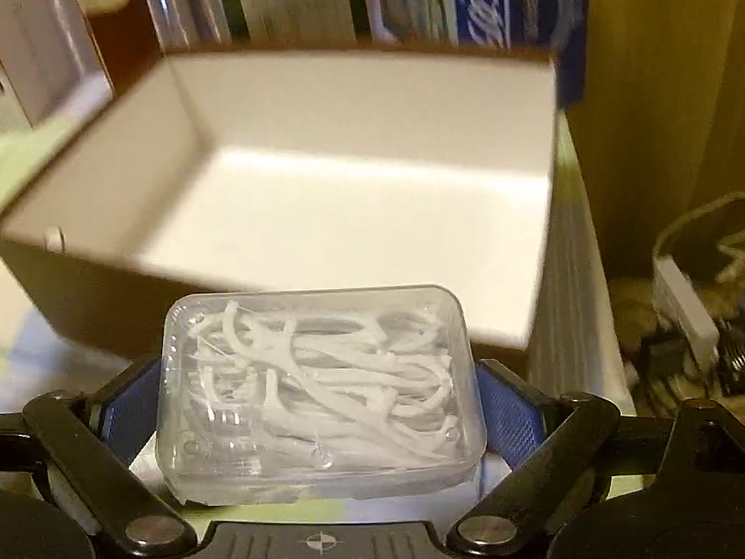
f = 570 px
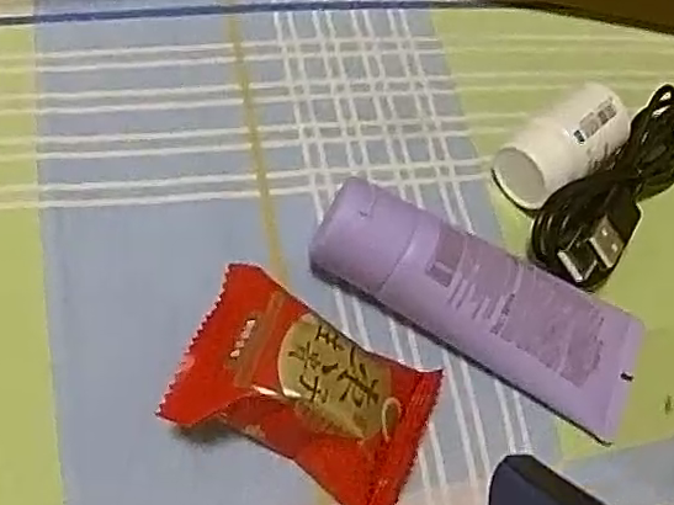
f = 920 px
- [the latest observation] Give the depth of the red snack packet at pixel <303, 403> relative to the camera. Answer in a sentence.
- The depth is 227 mm.
